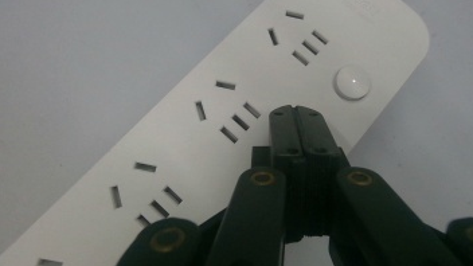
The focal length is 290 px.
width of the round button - 14 millimetres
